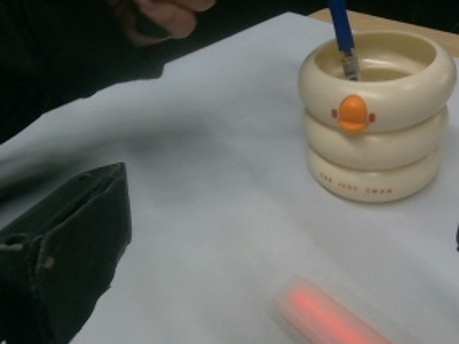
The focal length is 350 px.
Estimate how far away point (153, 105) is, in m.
0.446
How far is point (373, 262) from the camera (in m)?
0.226
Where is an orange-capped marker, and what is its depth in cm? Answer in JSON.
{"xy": [334, 330], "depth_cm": 18.5}
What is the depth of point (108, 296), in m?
0.242
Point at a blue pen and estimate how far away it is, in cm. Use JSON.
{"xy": [337, 2], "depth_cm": 23.7}
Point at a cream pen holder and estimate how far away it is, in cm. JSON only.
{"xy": [374, 118], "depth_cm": 20.6}
